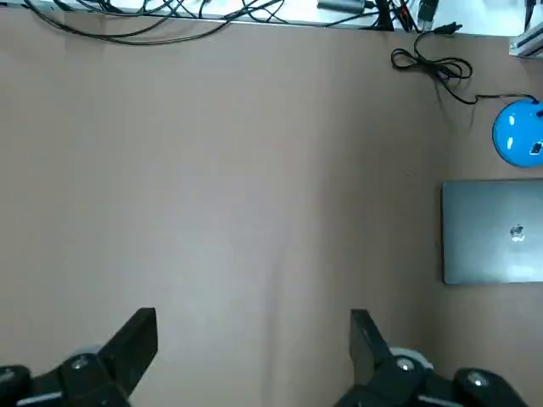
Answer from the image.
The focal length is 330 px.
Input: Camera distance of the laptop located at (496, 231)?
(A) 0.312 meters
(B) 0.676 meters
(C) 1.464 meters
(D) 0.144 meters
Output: B
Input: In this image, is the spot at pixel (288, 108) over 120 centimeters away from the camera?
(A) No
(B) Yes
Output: A
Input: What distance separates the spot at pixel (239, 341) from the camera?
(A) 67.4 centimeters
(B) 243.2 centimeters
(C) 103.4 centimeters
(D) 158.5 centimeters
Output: A
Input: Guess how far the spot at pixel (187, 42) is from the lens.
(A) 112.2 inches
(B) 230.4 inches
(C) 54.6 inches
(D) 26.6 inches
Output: D
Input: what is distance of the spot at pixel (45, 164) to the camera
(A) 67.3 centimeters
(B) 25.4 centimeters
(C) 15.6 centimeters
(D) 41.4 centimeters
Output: A
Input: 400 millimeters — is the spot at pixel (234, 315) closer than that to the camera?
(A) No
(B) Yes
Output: A
